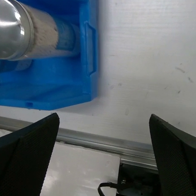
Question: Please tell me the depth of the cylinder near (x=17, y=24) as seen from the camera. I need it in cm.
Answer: 15.5

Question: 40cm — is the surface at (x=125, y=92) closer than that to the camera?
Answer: yes

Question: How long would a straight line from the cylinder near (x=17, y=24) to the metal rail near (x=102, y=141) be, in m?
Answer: 0.252

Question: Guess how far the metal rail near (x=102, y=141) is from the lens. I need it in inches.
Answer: 13.2

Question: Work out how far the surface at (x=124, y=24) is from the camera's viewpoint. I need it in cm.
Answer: 26.9

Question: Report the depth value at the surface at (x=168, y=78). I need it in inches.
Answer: 10.5

